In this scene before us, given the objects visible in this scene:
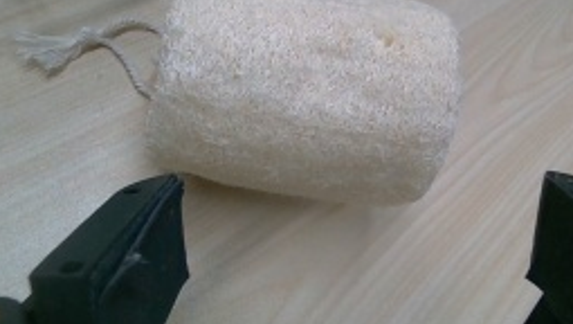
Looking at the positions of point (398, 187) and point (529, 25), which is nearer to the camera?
point (398, 187)

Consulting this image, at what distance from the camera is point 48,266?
0.221 feet

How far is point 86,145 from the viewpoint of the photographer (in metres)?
0.152

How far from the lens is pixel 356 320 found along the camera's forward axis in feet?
0.525

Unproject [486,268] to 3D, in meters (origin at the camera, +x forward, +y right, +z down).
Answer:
(0.187, 0.079, 0.042)

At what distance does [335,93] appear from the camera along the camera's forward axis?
0.128 meters

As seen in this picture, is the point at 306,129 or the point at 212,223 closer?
the point at 306,129

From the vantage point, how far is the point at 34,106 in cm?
15.1

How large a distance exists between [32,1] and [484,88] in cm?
19.2

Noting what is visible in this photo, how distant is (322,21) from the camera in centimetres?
13.0

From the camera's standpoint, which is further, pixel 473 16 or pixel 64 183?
pixel 473 16

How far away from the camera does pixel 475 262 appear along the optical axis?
187 mm

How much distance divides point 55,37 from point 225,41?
72 mm

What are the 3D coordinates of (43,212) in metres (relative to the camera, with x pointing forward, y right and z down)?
(0.140, -0.068, 0.014)

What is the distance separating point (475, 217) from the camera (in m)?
0.197

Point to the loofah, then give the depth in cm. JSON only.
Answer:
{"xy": [308, 79], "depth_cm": 12.7}

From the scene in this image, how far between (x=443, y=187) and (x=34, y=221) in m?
0.147
